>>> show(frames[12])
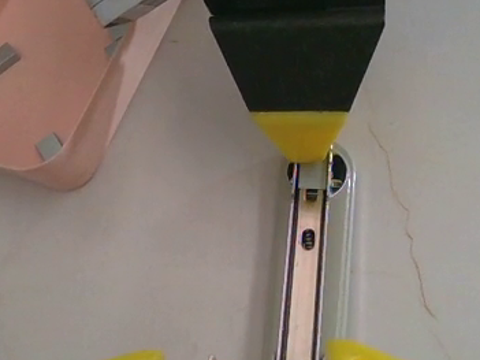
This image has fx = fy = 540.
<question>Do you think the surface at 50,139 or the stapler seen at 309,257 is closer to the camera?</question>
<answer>The stapler seen at 309,257</answer>
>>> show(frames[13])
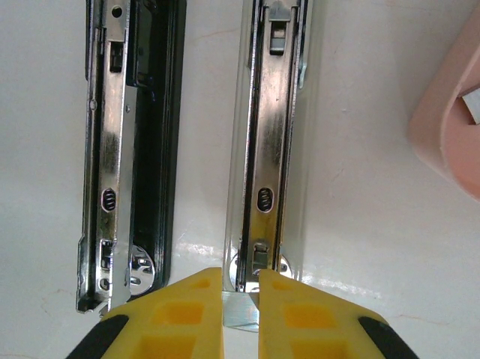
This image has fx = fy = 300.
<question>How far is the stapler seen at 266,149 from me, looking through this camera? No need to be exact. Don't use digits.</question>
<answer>Eleven centimetres</answer>
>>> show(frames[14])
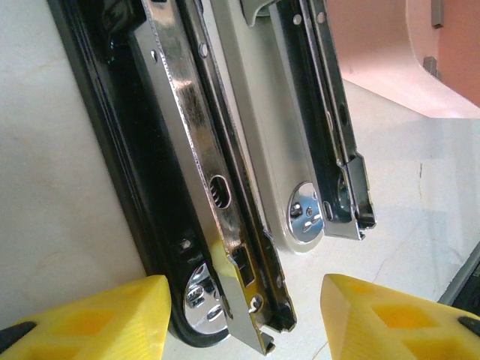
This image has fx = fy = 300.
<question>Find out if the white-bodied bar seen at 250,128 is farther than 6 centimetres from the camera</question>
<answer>Yes</answer>
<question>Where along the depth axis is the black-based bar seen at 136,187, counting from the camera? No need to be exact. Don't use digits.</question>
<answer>Nine centimetres</answer>
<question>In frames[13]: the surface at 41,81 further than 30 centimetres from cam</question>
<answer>No</answer>
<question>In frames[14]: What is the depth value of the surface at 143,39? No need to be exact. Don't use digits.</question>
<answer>Seven centimetres</answer>
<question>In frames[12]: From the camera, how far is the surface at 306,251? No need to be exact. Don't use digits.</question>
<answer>Twenty-five centimetres</answer>
